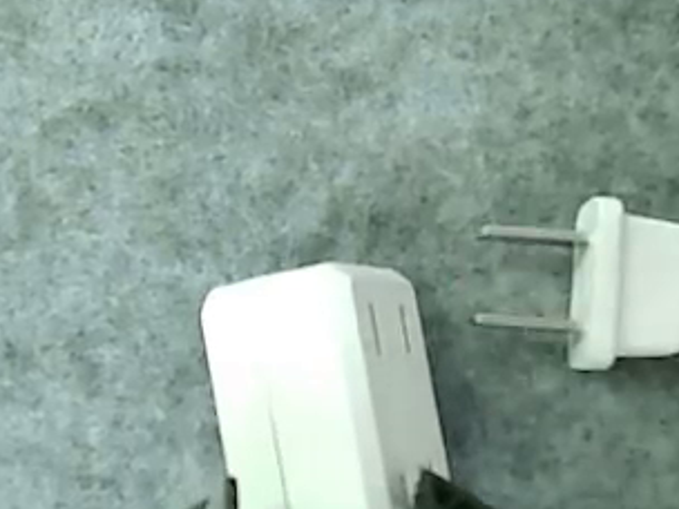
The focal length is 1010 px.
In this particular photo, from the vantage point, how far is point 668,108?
0.153m

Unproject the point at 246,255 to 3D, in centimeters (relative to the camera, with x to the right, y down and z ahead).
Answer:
(-1.4, 0.0, 15.4)

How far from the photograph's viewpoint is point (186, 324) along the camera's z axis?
0.504 ft

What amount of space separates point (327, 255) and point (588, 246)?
3.9cm

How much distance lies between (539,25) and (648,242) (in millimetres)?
39

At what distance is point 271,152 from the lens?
0.156m

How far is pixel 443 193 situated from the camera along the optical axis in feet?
0.504

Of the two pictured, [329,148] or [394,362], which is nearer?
[394,362]

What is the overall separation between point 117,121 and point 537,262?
6.8 cm

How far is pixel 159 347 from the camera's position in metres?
0.153

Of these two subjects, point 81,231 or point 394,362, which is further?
point 81,231

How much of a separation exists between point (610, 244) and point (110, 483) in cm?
8.2

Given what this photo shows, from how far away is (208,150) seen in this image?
0.157m

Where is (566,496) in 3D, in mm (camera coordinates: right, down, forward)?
(34, 36, 147)

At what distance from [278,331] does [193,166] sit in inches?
1.59

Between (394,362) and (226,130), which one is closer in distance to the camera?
(394,362)

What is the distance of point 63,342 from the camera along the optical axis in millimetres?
154

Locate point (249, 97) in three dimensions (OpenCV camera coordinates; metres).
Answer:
(-0.014, -0.024, 0.157)

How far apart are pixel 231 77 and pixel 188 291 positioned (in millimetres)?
33

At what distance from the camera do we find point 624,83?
15.4 cm

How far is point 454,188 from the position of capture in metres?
0.154
